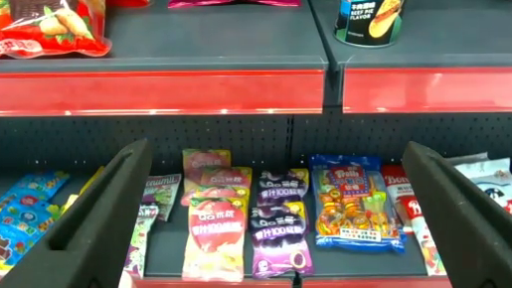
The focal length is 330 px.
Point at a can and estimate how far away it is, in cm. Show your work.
Location: (371, 0)
Edges: (340, 6), (401, 17)
Apparent size = sqrt((401 - 340)^2 + (17 - 6)^2) = 62 px
Actual size ≈ 5.8 cm
Depth = focal length * actual size / apparent size = 330 * 5.8 / 62 = 30.9 cm
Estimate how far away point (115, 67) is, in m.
0.29
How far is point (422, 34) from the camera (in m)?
0.33
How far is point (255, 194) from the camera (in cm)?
71.8
